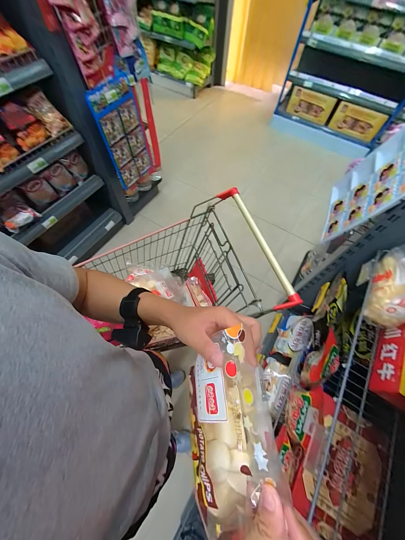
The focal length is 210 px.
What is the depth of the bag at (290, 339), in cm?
118.5
